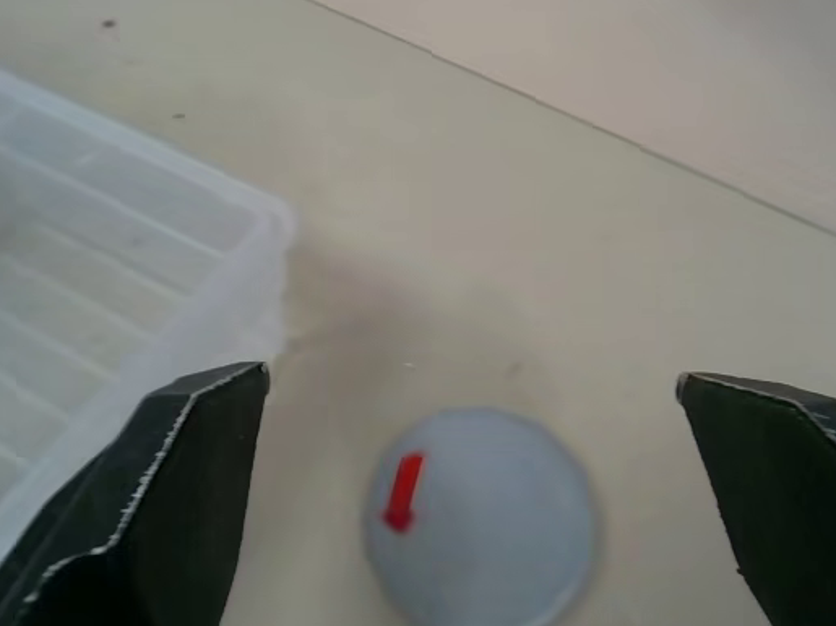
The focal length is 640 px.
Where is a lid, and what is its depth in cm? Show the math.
Pixel: (481, 523)
Opposite edges: (404, 433), (556, 619)
Size in the image = √((556 − 404)² + (619 − 433)²) = 240 px
Actual size ≈ 9.5 cm
Distance = focal length × actual size / size in the image = 640 × 9.5 / 240 = 25.3 cm
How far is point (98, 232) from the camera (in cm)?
29.7
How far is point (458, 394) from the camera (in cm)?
29.3
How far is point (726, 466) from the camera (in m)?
0.09
